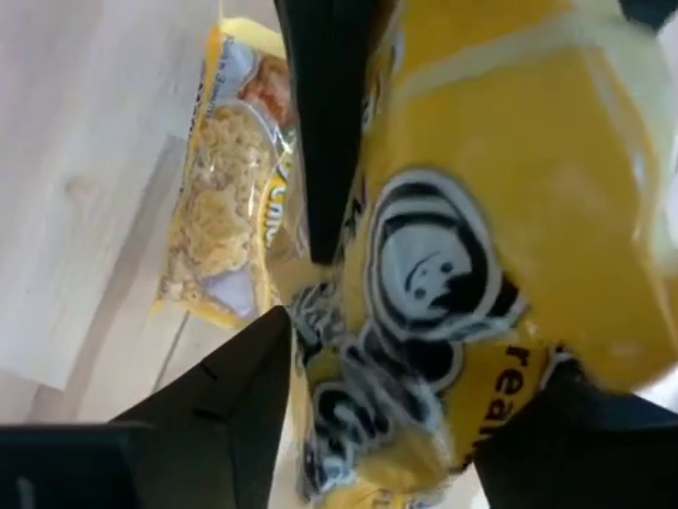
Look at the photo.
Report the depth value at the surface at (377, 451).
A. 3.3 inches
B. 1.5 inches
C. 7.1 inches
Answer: A
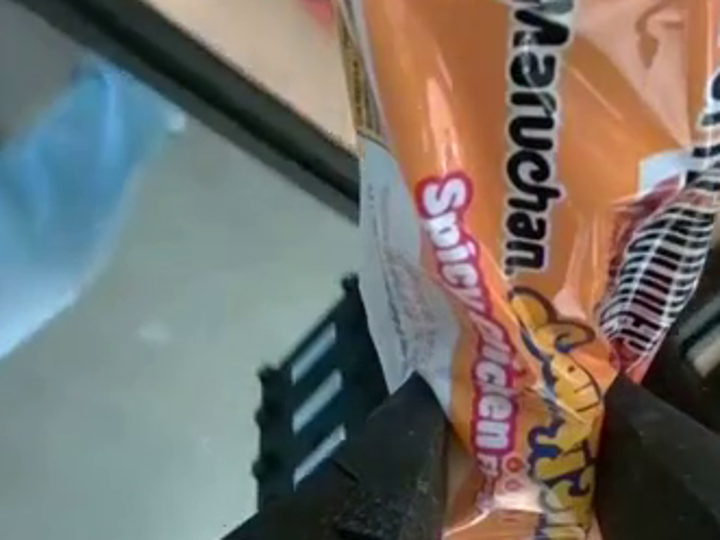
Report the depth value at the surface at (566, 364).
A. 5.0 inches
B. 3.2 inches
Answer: B
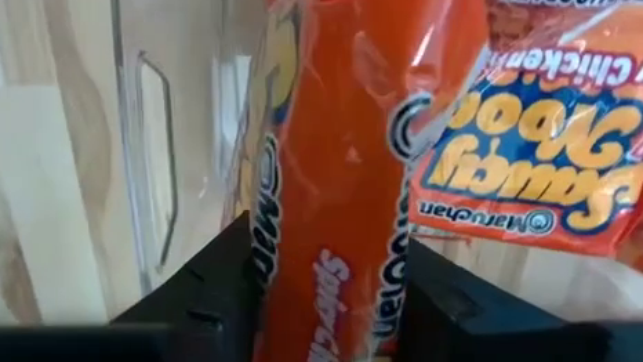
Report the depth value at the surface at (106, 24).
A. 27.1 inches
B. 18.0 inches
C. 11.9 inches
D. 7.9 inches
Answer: D
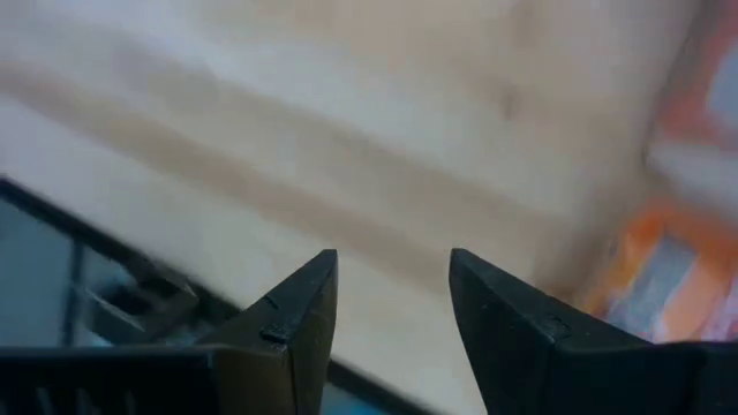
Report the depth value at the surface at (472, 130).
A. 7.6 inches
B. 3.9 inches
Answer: A
